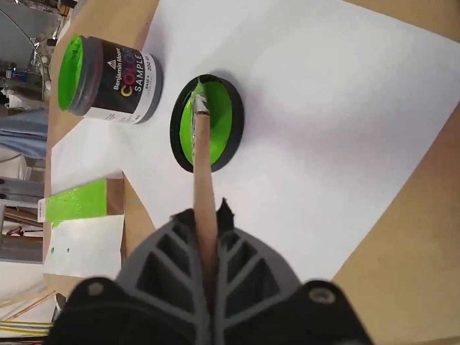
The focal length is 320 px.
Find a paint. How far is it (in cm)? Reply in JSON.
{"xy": [108, 80], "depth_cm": 26.7}
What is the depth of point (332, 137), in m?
0.17
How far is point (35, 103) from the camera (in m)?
1.55
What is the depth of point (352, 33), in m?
0.16
